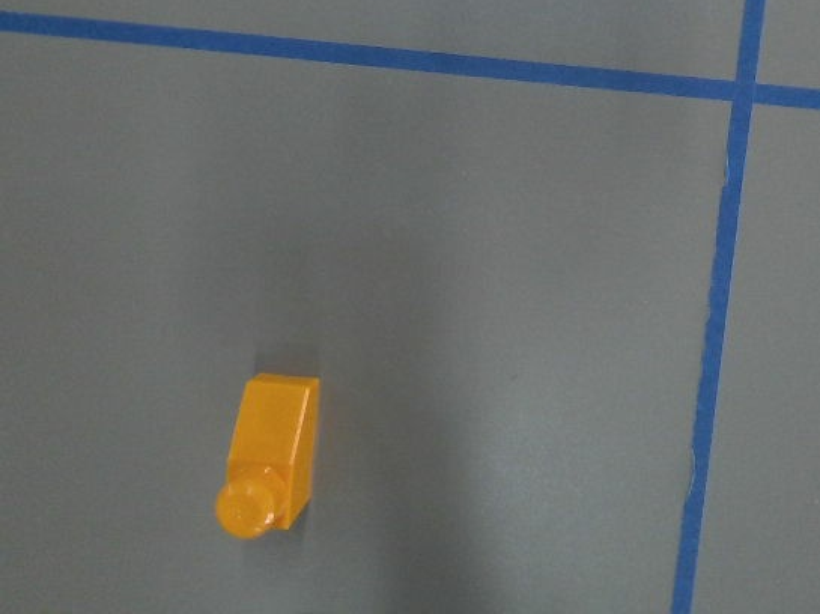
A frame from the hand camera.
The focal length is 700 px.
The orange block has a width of 41 mm.
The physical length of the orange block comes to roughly 74 mm.
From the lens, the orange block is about 307 mm away.
